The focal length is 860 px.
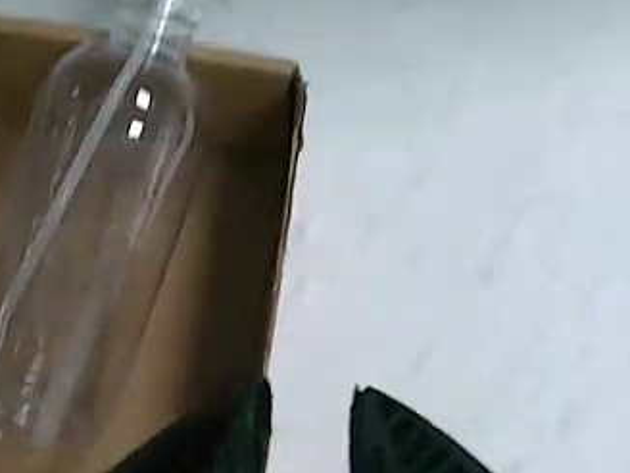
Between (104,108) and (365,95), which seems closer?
(104,108)

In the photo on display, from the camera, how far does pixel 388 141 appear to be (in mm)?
287

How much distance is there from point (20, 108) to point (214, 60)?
0.232 feet

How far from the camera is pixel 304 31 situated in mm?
300

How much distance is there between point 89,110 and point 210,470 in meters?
0.129

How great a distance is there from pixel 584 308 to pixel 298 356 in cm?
9.1

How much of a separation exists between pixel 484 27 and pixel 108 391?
173 millimetres

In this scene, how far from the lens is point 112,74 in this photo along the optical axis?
0.727ft

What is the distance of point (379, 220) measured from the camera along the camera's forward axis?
27.7 centimetres

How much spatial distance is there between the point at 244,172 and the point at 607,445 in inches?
5.54

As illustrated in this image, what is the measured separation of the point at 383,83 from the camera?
0.294 metres

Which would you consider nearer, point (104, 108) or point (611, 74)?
point (104, 108)

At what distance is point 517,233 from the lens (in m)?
0.277

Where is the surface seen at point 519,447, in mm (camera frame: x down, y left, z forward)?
(63, -61, 253)

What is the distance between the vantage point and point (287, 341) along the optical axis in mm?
262

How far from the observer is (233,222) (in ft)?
0.900

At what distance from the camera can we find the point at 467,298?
0.269m

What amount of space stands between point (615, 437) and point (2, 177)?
205 millimetres

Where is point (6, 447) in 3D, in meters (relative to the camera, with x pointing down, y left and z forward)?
(0.060, 0.089, 0.248)

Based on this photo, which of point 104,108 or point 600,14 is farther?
point 600,14

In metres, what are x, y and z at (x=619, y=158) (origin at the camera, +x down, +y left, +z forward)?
(-0.026, -0.101, 0.288)
